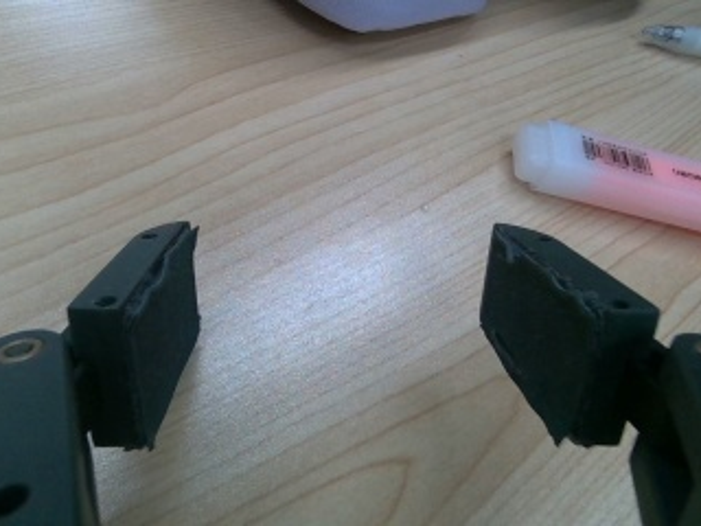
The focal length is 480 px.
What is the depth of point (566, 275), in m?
0.08
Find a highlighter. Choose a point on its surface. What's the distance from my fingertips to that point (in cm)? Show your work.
Where the fingertips would meet: pixel (353, 271), depth ≈ 11.2 cm
Highlighter: pixel (583, 167), depth ≈ 14.6 cm
Forward = object depth - fingertip depth = 14.6 - 11.2 = 3.4 cm
Right of the fingertips ≈ 7.4 cm
Down from the fingertips ≈ -3.1 cm
Distance = sqrt(forward^2 + right^2 + down^2) = sqrt(3.4^2 + 7.4^2 + (-3.1)^2) = 8.7 cm
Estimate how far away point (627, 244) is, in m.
0.15
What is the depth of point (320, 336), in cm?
11.7
